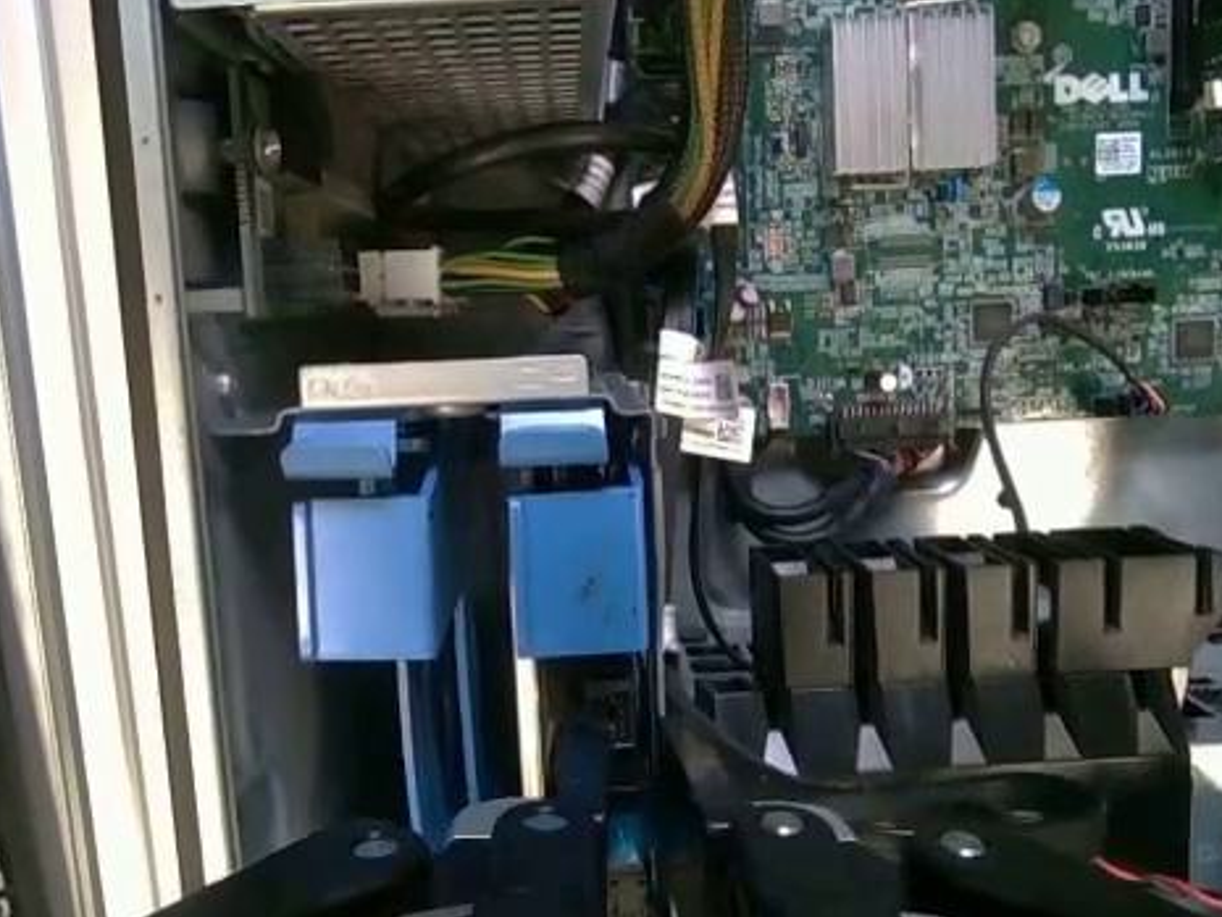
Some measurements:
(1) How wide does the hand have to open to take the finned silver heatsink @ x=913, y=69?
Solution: Approx. 4.4 cm
